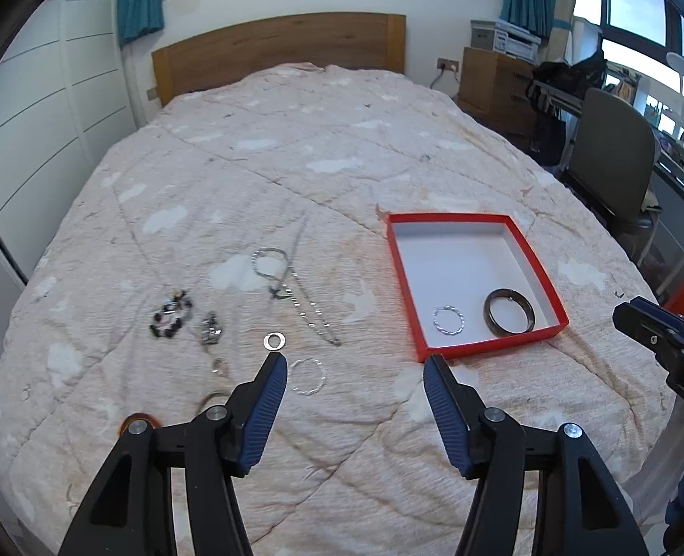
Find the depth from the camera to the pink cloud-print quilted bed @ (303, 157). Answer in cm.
60.6 centimeters
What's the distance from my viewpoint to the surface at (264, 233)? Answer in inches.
16.4 inches
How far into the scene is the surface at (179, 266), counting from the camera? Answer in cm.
37.7 centimeters
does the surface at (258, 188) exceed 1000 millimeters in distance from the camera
nope
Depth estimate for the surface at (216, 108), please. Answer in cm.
97.3 centimeters
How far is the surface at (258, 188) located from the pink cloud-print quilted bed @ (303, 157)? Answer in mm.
157 millimeters
